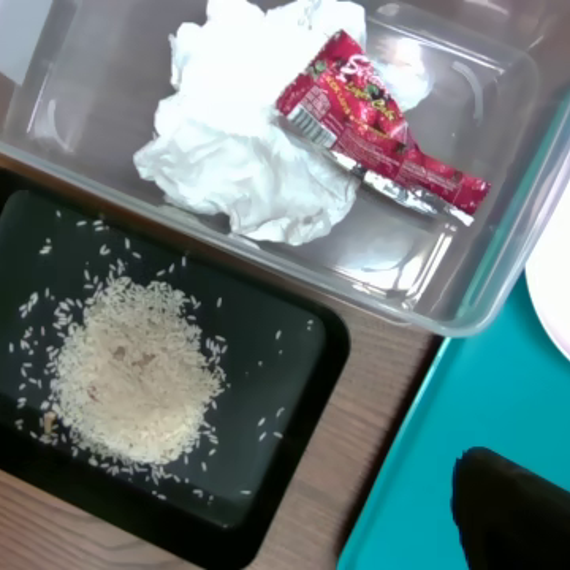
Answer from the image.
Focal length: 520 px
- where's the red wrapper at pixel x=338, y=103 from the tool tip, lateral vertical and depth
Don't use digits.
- Three inches right / one inch up / ten inches forward.
